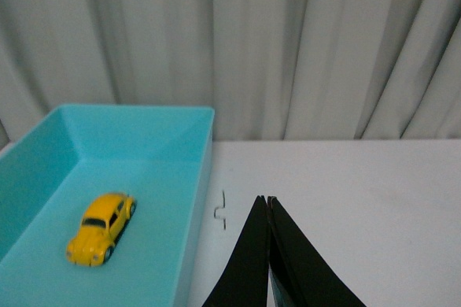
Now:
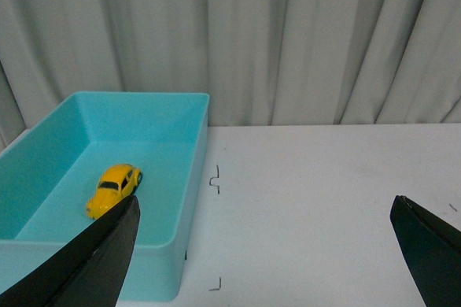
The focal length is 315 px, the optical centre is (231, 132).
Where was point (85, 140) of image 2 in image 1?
[72, 158]
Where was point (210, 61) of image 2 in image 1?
[215, 69]
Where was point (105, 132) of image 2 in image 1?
[95, 149]
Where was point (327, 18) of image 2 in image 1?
[353, 19]
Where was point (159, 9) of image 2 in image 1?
[156, 9]
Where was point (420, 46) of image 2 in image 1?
[460, 51]
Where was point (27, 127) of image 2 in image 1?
[9, 141]
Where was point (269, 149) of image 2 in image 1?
[282, 169]
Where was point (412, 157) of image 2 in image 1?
[446, 178]
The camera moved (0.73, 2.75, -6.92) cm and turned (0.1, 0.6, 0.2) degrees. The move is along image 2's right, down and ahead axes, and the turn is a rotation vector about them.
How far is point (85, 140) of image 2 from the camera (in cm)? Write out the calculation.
In image 1: (72, 158)
Lens distortion: small
Corrected for the turn = (72, 158) rotated by (-0.1, -0.6, -0.2) degrees = (68, 159)
Parallax in y = 159 - 140 = 19 px
Pixels from centre = 159 - 132 = 27 px
Depth = (focal length * move down - pixels from centre * move ahead) / parallax = (315 * 2.75 - 27 * (-6.92)) / 19 = (866.25 - (-186.84)) / 19 = 1053.09 / 19 = 55.4 cm
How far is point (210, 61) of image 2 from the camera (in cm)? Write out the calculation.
In image 1: (215, 69)
Lens distortion: small
Corrected for the turn = (215, 69) rotated by (-0.1, -0.6, -0.2) degrees = (211, 70)
Parallax in y = 70 - 61 = 9 px, too small to triangulate
Estimated depth ≈ 51.2 cm
